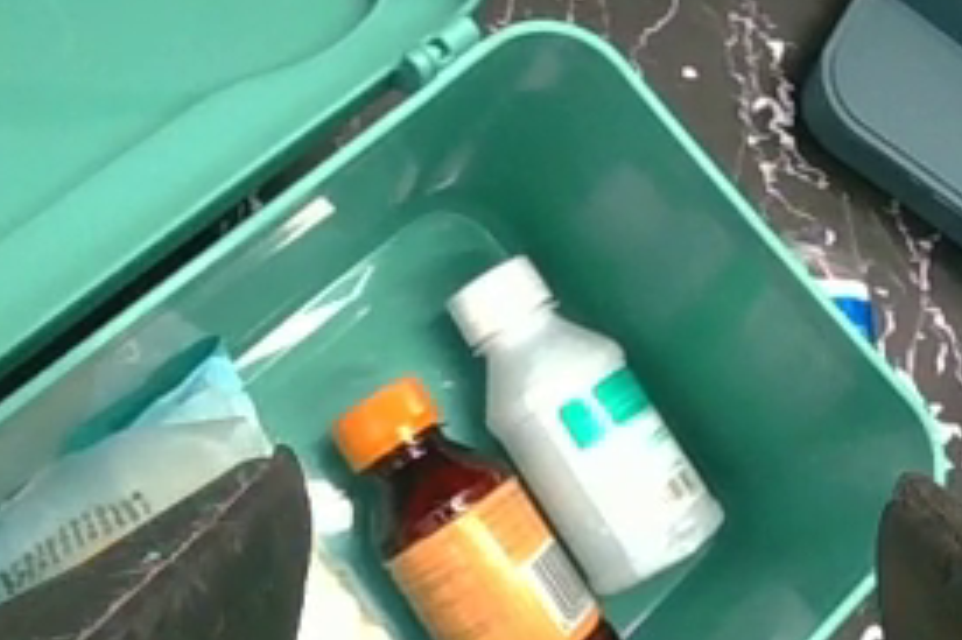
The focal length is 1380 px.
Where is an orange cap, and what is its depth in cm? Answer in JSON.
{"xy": [397, 410], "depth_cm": 38.2}
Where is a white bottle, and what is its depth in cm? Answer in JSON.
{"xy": [575, 421], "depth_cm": 39.0}
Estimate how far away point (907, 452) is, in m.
0.340
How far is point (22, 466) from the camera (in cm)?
32.2
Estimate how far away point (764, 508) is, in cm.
40.4
